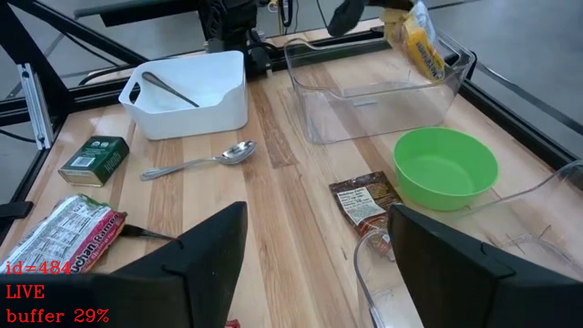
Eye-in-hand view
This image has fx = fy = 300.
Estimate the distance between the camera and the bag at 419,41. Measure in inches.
About 15.5 in from the camera.
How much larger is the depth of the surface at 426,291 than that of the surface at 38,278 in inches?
Depth difference is 1.8 in.
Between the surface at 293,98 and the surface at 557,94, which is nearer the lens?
Looks like the surface at 293,98.
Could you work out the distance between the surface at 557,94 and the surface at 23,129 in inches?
That's roughly 107.7 in.
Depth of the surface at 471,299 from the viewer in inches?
Estimated at 2.5 in.
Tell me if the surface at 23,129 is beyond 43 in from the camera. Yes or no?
no
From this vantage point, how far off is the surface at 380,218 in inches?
It's 13.1 in away.
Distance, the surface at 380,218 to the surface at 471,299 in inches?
Straight line: 10.9 in.
